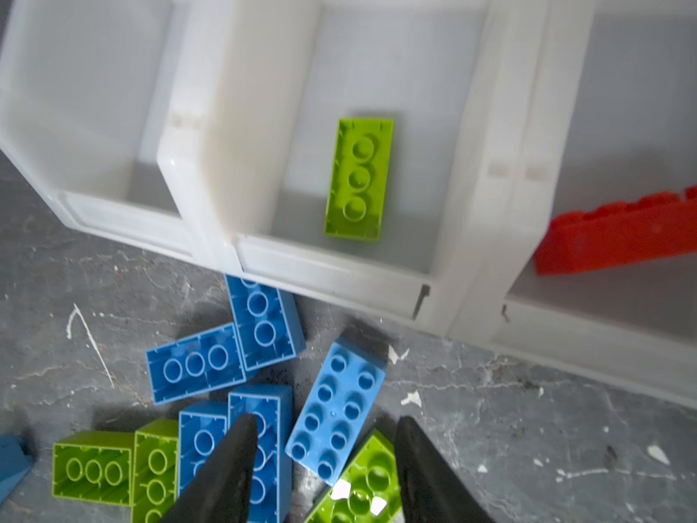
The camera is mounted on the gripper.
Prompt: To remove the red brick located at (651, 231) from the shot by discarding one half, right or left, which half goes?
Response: right

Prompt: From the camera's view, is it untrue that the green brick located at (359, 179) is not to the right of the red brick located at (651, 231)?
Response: no

